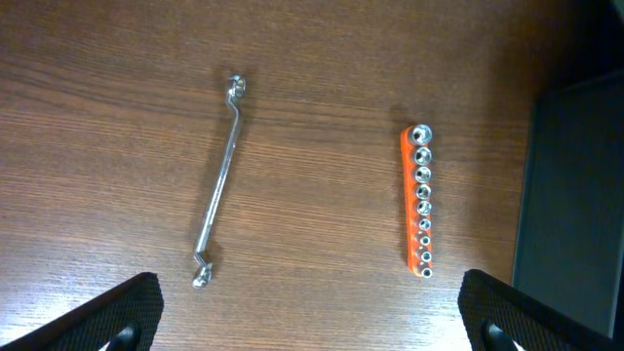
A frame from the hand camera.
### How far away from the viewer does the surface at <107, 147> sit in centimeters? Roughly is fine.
24 cm.

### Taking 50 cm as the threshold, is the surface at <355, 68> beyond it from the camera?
No.

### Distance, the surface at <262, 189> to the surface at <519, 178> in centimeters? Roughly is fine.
22 cm.

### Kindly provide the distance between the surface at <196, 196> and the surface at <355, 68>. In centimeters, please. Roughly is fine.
16 cm.

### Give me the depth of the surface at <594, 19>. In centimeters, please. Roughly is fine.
27 cm.

